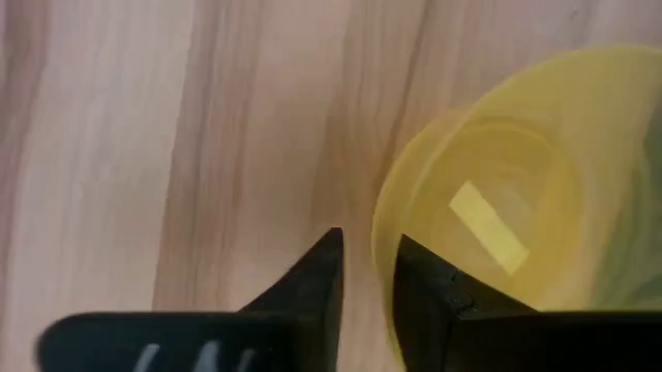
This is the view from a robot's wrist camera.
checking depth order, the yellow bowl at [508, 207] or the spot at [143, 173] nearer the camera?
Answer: the spot at [143, 173]
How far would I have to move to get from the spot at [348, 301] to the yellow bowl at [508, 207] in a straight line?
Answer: 0.074 m
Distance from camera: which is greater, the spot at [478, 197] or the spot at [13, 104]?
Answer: the spot at [478, 197]
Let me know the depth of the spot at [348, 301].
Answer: 0.129 m
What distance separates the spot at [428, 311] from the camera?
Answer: 0.068 m
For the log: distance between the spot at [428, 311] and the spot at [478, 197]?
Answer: 0.076 m
